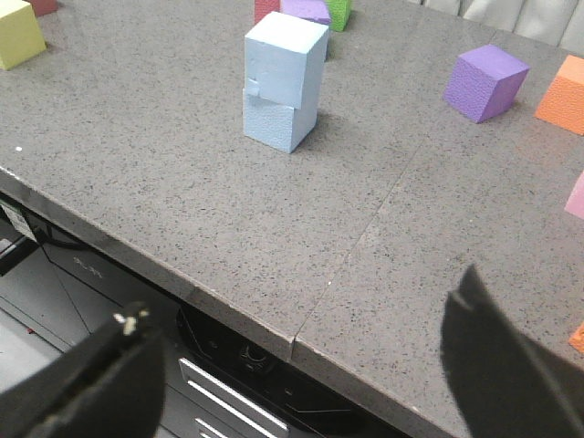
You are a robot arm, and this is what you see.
the surface at [224, 298] depth value ... 36.1 cm
dist the surface at [477, 226] to the surface at [546, 62] ... 37.5 cm
further back: the surface at [546, 62] or the surface at [440, 245] ... the surface at [546, 62]
3D dist the surface at [509, 354] to the surface at [224, 298] ... 29.5 cm
the surface at [477, 226] z distance from camera ... 43.2 cm
